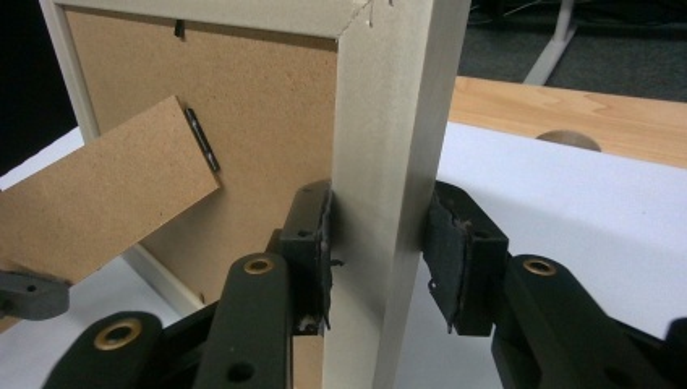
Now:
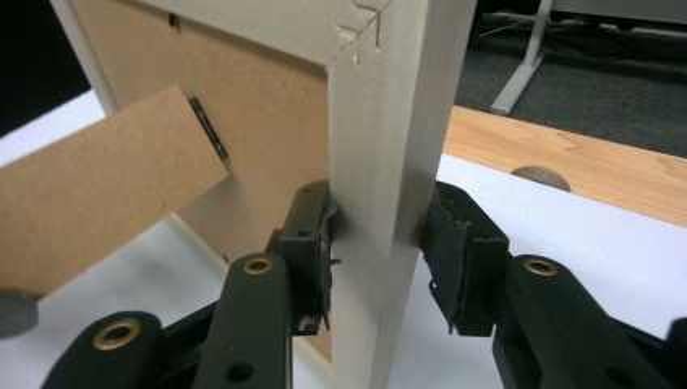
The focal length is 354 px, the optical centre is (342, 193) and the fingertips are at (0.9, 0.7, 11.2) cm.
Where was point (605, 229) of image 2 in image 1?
[639, 186]
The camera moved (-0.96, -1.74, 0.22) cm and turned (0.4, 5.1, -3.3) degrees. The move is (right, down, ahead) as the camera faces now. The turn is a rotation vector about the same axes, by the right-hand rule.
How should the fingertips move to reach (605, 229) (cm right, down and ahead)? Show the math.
Same point in image 1: (639, 186)
Lens distortion: small
Without the rotation = (639, 186) rotated by (-0.4, -5.1, 3.3) degrees = (589, 204)
Disparity in y = 204 - 229 = -25 px
Pixels from centre = 204 - 193 = 11 px
Depth = (focal length × move down - pixels from centre × move ahead) / disparity = (354 × (-1.74) - 11 × 0.22) / (-25) = (-615.96 - 2.42) / (-25) = -618.38 / (-25) = 24.7 cm
Right of the camera = (x - centre x) × depth / focal length = (605 - 342) × 24.7 / 354 = 18.4 cm
Down from the camera = (y - centre y) × depth / focal length = (229 - 193) × 24.7 / 354 = 2.5 cm
From the fingertips = (right, down, depth) - fingertips = (18.4, 2.5, 24.7) - (0.9, 0.7, 11.2) = (17.5, 1.8, 13.5) cm
Between the fingers? no
